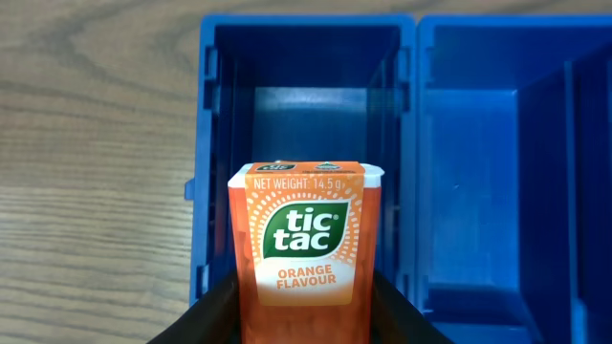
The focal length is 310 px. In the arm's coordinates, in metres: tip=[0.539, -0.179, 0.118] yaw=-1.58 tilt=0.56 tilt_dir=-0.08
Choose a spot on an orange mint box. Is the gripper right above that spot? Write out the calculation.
Orange mint box: at (308, 243)
Going straight down, the gripper lands at: (300, 287)
Error right in the picture ≈ 0.002 m
Error up in the picture ≈ 0.017 m
Picture right, in the arm's axes = (cos(yaw), sin(yaw)) = (cos(-1.58), sin(-1.58)) = (-0.009, -1.000)
Picture up, in the arm's axes = (-sin(yaw), cos(yaw)) = (1.000, -0.009)
Move = error right · picture right + error up · picture up = 0.002 · (-0.009, -1.000) + 0.017 · (1.000, -0.009) = (0.017, -0.002) m
Goal = tip + move = (0.539, -0.179) + (0.017, -0.002) = (0.556, -0.181) m
Length of the move = √(0.017² + (-0.002)²) = 0.017 m
Lined up (within 0.02 m)? 0.017 < 0.02, so yes
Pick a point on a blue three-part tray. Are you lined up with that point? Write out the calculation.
Blue three-part tray: at (306, 39)
Going straight down, the gripper lands at: (300, 287)
Error right in the picture ≈ 0.000 m
Error up in the picture ≈ 0.106 m
Picture right, in the arm's axes = (cos(yaw), sin(yaw)) = (cos(-1.58), sin(-1.58)) = (-0.009, -1.000)
Picture up, in the arm's axes = (-sin(yaw), cos(yaw)) = (1.000, -0.009)
Move = error right · picture right + error up · picture up = 0.000 · (-0.009, -1.000) + 0.106 · (1.000, -0.009) = (0.106, -0.001) m
Goal = tip + move = (0.539, -0.179) + (0.106, -0.001) = (0.645, -0.180) m
Length of the move = √(0.106² + (-0.001)²) = 0.106 m
Lined up (within 0.02 m)? 0.106 ≥ 0.02, so no
